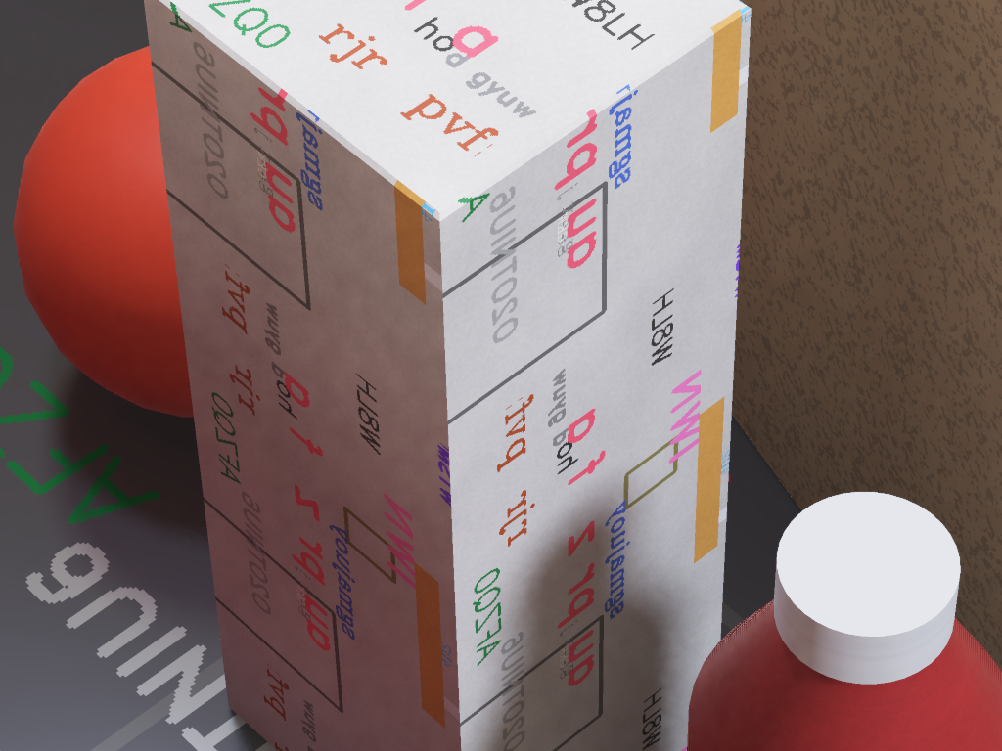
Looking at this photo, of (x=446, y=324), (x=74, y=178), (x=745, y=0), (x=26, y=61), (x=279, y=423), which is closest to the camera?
(x=446, y=324)

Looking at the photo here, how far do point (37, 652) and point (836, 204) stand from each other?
0.195 metres

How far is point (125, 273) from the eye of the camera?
78.0 centimetres

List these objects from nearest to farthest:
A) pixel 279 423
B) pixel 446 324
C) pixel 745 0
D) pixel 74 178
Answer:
pixel 446 324, pixel 279 423, pixel 745 0, pixel 74 178

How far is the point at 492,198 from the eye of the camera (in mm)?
597

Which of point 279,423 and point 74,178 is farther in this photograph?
point 74,178

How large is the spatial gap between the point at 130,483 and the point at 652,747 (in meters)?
0.137

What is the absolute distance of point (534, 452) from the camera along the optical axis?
65.4 centimetres

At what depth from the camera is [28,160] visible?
0.806m

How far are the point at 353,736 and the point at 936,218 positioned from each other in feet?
0.504

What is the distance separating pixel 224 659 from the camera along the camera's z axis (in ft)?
2.517

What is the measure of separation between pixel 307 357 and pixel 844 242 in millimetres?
130

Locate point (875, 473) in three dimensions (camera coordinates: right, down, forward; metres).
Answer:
(0.076, 0.020, 0.765)

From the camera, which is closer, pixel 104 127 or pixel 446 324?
pixel 446 324

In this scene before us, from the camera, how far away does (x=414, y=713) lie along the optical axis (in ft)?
2.318

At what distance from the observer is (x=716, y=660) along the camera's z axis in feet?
2.141

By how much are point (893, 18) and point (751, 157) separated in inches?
3.57

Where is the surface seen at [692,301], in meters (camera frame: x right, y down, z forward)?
(0.034, -0.013, 0.663)

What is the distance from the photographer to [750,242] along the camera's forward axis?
2.564 ft

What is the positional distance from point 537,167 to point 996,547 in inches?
6.45

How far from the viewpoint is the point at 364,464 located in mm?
662

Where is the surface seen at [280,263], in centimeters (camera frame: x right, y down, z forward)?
(-3.8, -1.9, 64.3)

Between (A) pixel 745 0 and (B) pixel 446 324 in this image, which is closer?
(B) pixel 446 324
